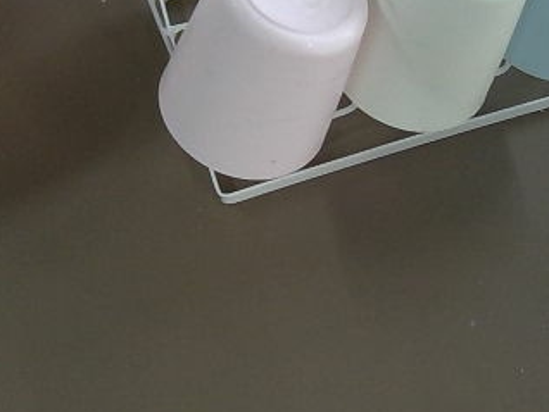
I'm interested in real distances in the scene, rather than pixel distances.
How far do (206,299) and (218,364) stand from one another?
3.4 centimetres

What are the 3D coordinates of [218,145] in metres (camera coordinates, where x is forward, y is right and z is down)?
(0.328, -0.023, -0.025)

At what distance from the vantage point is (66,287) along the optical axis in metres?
0.426

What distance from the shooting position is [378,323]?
41.0 centimetres

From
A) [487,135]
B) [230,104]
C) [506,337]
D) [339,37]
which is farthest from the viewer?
[487,135]

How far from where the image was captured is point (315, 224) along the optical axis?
426mm

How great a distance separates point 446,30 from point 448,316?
0.168m

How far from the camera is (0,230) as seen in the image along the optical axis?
436 mm

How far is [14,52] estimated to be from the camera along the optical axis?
464 millimetres

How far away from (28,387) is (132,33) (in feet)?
0.652

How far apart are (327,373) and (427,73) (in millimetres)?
167

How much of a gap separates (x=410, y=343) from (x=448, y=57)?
161 mm

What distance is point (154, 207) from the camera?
17.10 inches

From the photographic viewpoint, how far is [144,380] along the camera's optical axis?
1.346 feet

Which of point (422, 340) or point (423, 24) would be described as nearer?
point (423, 24)

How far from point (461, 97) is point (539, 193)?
0.118 metres

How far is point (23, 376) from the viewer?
415mm

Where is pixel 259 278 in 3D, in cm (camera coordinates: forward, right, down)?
(42.0, -0.7, 3.8)

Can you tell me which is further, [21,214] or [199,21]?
[21,214]

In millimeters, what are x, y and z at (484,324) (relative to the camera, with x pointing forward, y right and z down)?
(405, 107, 61)

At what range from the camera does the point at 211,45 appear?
0.977 ft

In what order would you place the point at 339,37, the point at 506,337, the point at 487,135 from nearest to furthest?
1. the point at 339,37
2. the point at 506,337
3. the point at 487,135

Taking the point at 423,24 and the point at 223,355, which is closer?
the point at 423,24
